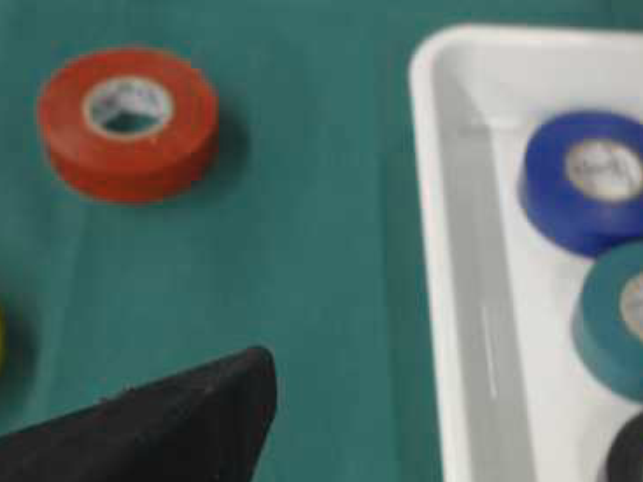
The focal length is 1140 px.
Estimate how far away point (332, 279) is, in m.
0.468
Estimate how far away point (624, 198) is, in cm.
49.0
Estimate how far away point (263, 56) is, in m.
0.531
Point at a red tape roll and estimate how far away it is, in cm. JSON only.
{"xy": [127, 118], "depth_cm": 48.9}
